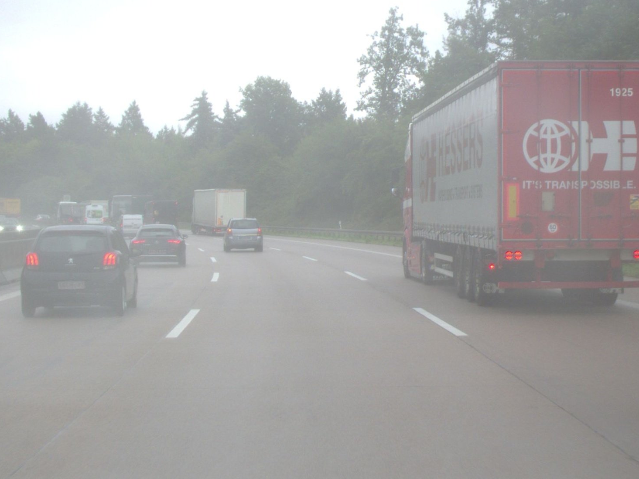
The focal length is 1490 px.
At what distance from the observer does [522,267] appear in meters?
22.4

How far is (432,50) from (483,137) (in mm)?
1493

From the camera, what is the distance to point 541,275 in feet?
80.9

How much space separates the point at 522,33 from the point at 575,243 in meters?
3.22

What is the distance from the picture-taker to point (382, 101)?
2232 cm

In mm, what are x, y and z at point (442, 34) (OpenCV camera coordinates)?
(1836, -3024, 22190)

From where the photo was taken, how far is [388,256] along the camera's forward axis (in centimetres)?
2257

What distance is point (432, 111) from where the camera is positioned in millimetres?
22374

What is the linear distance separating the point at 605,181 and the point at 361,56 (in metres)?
4.09

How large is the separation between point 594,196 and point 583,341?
4.06 meters

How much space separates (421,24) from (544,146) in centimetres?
257

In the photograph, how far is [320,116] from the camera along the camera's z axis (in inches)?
882

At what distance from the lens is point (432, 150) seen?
22.5m

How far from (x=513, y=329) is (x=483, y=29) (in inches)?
176

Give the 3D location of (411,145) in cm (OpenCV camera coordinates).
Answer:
(138, -141, 2250)

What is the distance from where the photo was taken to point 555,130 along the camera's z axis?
22258 mm

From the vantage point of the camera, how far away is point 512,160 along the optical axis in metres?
22.4

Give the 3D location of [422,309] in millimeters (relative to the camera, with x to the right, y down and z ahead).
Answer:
(1538, 1047, 22424)
